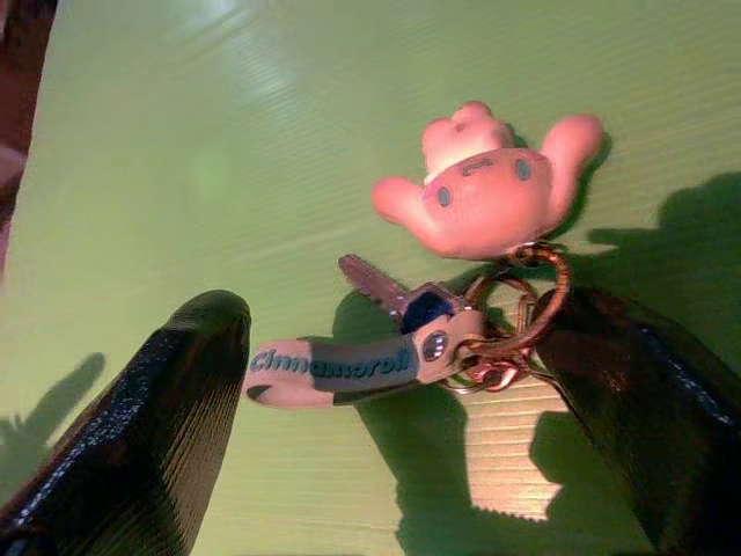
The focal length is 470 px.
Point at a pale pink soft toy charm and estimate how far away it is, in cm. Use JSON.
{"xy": [492, 196], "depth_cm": 10.0}
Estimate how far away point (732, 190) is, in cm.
9.5
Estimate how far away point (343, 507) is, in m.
0.116
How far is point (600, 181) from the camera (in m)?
0.107
